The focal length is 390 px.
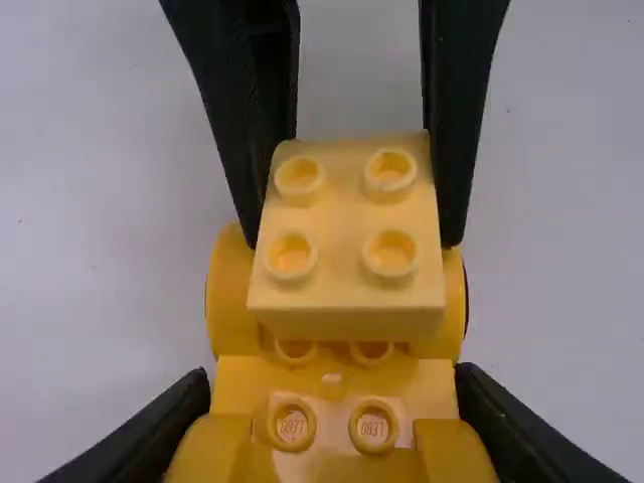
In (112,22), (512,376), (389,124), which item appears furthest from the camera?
(112,22)

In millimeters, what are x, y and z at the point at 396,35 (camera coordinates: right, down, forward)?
(31, -98, 182)

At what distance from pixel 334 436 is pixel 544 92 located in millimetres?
157

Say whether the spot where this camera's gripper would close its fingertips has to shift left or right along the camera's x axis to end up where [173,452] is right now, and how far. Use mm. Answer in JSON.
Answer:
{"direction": "left", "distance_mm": 24}

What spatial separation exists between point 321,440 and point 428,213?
4.7cm

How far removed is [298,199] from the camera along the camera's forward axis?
7.2 cm

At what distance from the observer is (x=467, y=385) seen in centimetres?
8.0

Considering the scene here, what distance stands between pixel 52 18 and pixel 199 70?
19.5 centimetres

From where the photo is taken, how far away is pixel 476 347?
0.108 meters

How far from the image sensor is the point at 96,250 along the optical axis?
12.8 cm

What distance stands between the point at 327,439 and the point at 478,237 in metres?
0.080

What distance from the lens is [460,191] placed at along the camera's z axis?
2.94 inches

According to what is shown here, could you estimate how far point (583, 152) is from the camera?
5.62 inches

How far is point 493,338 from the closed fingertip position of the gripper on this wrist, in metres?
0.048

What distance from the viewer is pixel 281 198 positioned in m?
0.074

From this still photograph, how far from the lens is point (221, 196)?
0.450 ft

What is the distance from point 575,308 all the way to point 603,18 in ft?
0.508

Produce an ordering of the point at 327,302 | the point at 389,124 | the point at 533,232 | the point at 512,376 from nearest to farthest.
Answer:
the point at 327,302 → the point at 512,376 → the point at 533,232 → the point at 389,124

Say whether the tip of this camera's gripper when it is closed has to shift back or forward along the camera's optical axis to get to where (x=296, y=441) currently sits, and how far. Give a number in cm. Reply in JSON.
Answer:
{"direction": "back", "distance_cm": 2.0}

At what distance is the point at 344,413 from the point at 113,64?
0.185 m

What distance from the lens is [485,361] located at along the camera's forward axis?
4.17 inches

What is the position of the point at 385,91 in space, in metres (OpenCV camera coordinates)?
(0.023, -0.064, 0.163)

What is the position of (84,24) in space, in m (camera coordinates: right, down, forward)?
(-0.124, -0.111, 0.196)

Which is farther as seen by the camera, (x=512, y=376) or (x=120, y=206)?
(x=120, y=206)

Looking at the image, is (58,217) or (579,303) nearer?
(579,303)

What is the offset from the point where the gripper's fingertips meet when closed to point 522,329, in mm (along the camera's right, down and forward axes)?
(54, -11, 16)

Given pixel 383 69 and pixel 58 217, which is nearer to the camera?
pixel 58 217
